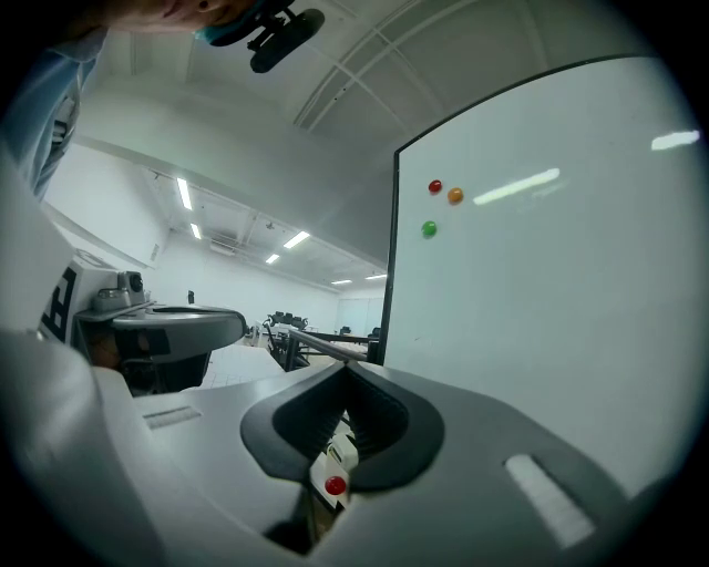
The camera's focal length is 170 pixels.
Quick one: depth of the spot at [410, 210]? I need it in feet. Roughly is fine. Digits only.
1
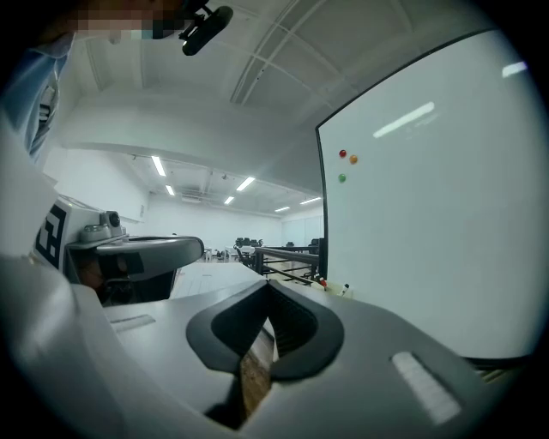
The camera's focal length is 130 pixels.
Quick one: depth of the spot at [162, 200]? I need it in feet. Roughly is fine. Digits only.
16
